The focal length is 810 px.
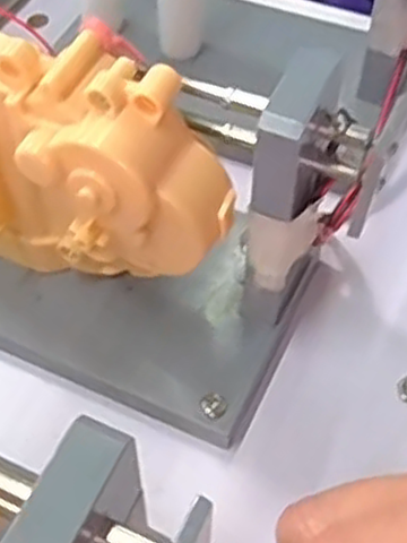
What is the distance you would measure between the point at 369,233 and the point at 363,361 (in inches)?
1.83

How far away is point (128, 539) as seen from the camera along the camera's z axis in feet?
0.413

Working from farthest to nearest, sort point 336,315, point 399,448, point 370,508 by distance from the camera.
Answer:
1. point 336,315
2. point 399,448
3. point 370,508

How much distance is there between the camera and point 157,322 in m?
0.228

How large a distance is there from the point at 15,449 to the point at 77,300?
0.148 ft

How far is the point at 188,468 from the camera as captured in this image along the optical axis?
0.691 ft

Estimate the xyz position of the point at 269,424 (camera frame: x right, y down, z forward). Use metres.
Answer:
(0.018, 0.041, 0.219)

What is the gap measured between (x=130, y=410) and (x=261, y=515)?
0.045 meters

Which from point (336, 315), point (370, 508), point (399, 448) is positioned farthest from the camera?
point (336, 315)

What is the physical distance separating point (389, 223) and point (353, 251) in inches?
0.67

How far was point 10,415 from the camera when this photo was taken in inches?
8.68

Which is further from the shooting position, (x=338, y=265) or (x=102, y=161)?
(x=338, y=265)

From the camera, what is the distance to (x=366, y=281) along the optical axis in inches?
9.69

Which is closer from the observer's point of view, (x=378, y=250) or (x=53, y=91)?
(x=53, y=91)

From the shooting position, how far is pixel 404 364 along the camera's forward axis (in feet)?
0.751

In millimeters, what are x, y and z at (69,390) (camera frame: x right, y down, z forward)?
(-37, 33, 224)

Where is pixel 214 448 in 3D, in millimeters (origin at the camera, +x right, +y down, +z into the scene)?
(3, 47, 214)

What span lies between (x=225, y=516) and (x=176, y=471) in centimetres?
1.7

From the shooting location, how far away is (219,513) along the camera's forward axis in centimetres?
20.4

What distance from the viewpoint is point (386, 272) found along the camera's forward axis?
248 millimetres

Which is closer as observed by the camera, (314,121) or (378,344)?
(314,121)

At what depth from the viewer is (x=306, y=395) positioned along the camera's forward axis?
0.736ft

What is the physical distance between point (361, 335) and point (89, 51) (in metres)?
0.111
